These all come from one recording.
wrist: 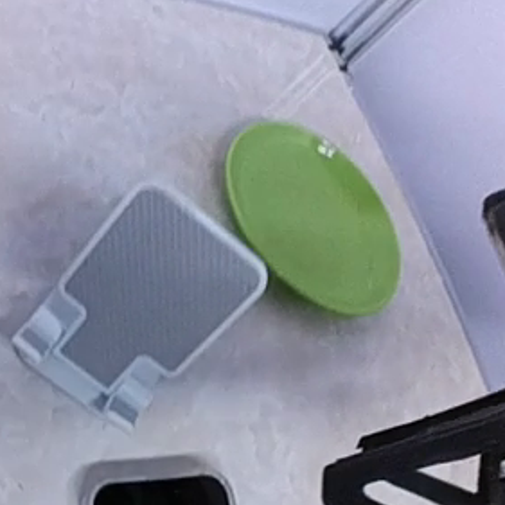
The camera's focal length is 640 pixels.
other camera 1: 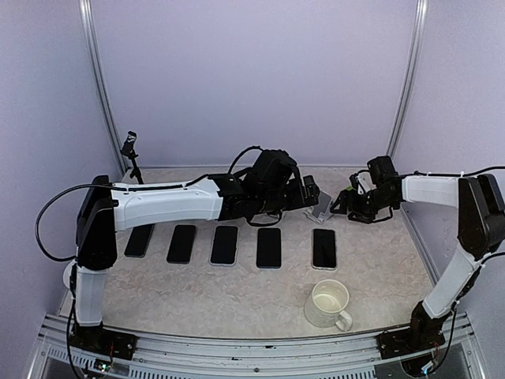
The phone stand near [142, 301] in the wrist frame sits 26 cm from the camera.
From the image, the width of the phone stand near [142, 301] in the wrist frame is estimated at 7 cm.
